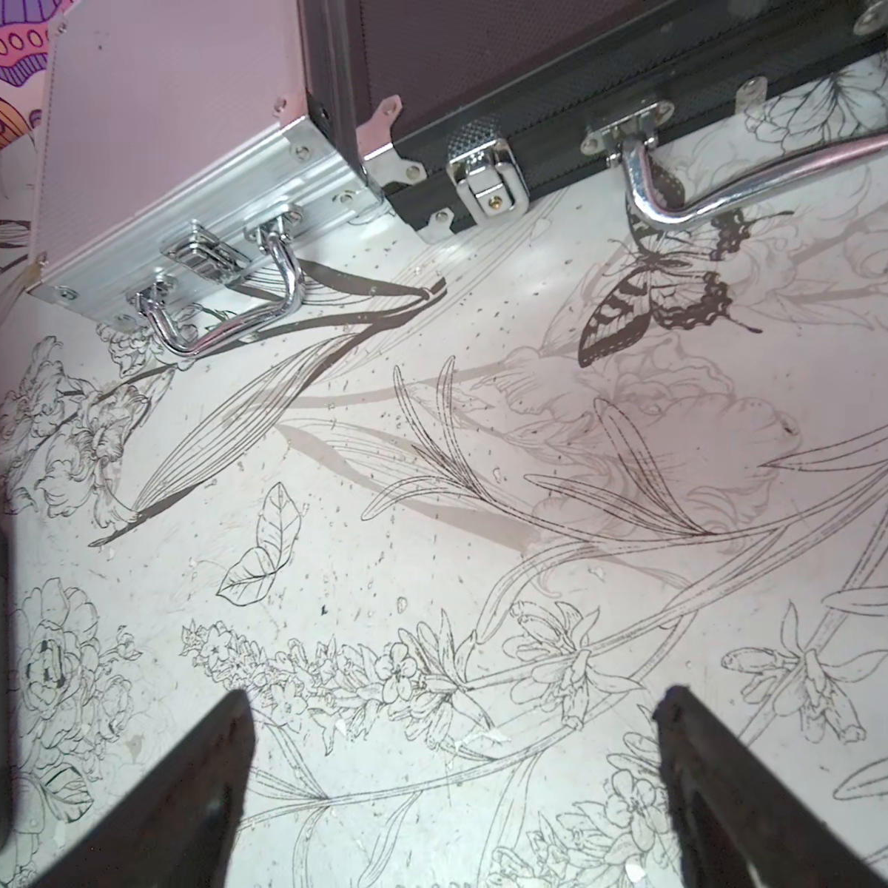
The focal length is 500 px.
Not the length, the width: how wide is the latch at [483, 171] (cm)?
2.7 cm.
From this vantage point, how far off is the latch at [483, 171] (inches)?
8.0 in.
